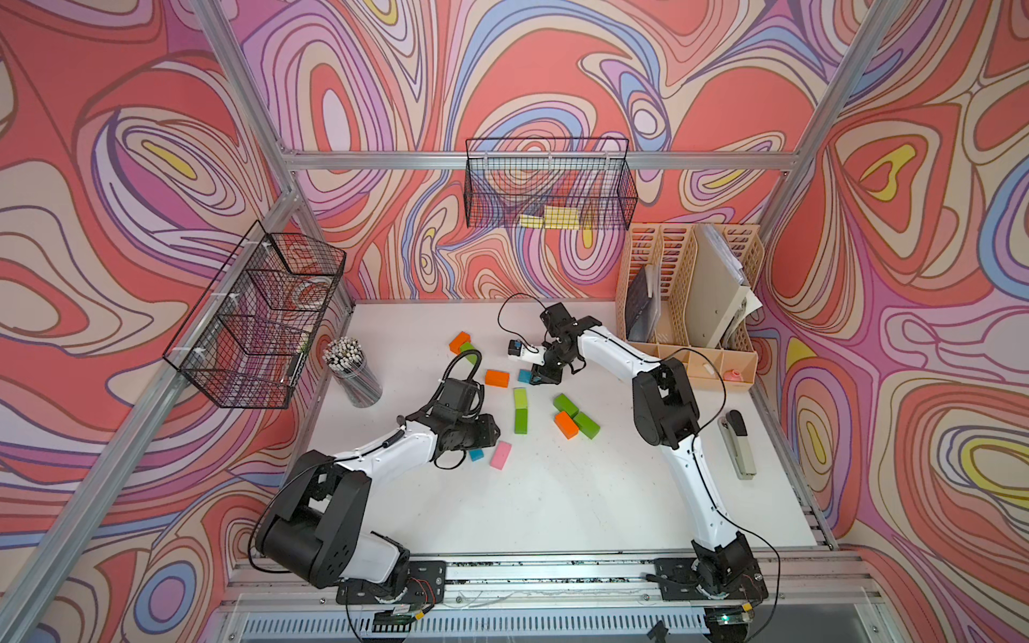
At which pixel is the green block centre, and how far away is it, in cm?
(520, 417), 97.3 cm
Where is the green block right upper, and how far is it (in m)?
(562, 402), 0.988 m
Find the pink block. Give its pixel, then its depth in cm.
(501, 450), 92.1 cm
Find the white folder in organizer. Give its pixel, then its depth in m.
(719, 297), 0.883 m
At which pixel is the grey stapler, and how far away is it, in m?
(733, 426), 0.913 m
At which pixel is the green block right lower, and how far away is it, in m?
(589, 427), 0.940 m
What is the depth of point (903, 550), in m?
0.688
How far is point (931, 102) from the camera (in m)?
0.634
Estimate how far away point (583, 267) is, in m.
1.189
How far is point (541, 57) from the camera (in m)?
0.788
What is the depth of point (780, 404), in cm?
102.1
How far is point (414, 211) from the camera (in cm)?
103.5
